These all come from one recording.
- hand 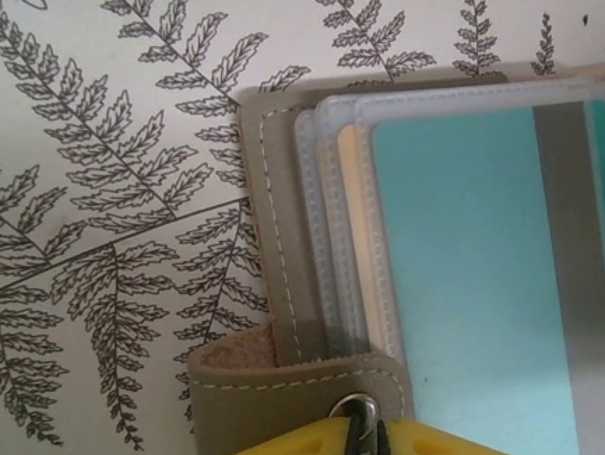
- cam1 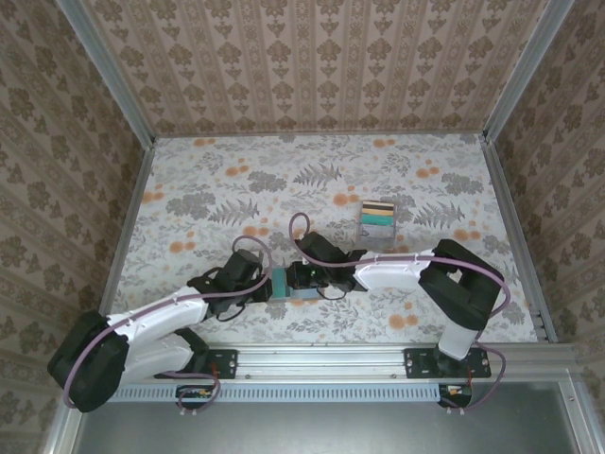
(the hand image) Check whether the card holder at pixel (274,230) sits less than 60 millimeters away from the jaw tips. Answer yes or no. yes
